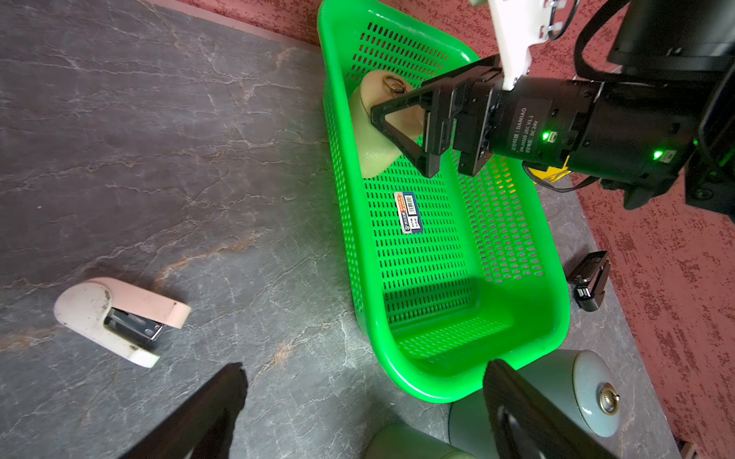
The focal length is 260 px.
my fingertips and the green basket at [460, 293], less than 63 centimeters apart?
Yes

